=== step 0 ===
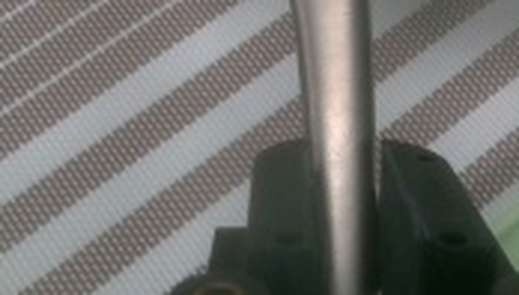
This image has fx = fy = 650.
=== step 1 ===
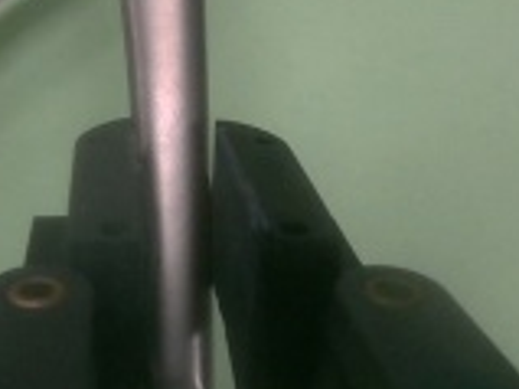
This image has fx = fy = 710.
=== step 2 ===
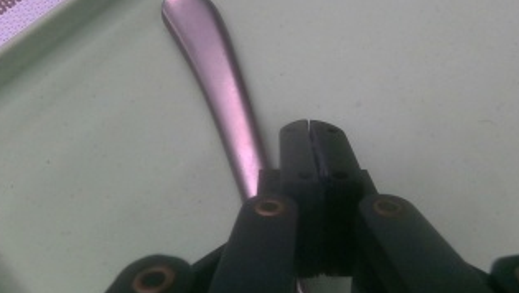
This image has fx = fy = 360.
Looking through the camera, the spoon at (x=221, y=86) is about 11.9 centimetres away.
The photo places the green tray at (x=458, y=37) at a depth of 12.5 centimetres.
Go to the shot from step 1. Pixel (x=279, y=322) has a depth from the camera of 7.8 centimetres.
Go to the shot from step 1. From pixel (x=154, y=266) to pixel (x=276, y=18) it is 9.5 centimetres.
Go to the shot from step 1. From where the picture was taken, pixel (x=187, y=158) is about 9.3 centimetres away.
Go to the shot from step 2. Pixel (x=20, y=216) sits 11.3 centimetres from the camera.
